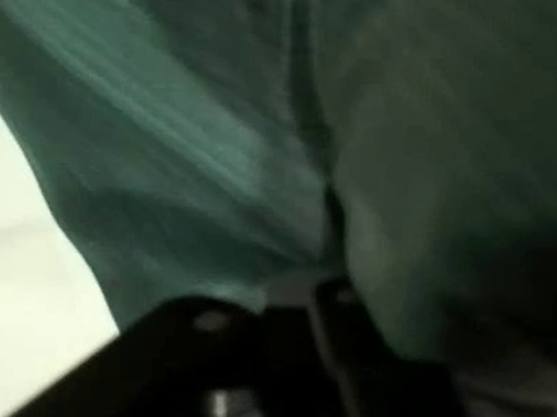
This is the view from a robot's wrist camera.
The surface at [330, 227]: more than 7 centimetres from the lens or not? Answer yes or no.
yes
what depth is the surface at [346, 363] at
10.7 centimetres
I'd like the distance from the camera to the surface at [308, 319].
13.1 centimetres
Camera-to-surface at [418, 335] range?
13.0 centimetres
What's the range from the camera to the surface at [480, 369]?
12.6 centimetres
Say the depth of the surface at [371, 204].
13.7 centimetres
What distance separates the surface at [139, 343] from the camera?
11.6 centimetres
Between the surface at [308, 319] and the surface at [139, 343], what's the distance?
2.5 centimetres
